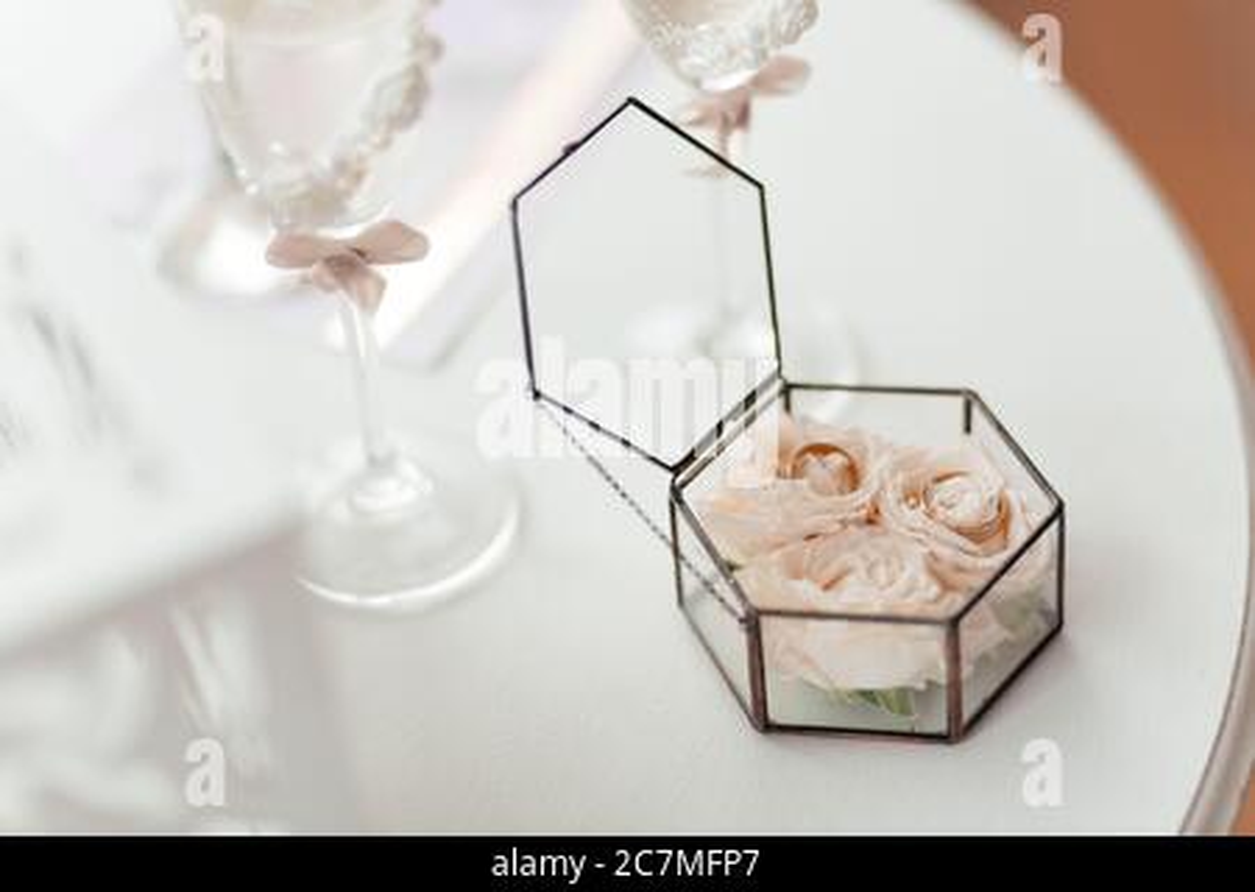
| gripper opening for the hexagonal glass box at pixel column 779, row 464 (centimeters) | 8.8 |
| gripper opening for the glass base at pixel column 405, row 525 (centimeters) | 6.4 |
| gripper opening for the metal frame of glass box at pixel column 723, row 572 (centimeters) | 9.2 |
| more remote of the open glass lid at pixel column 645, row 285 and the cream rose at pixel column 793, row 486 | open glass lid |
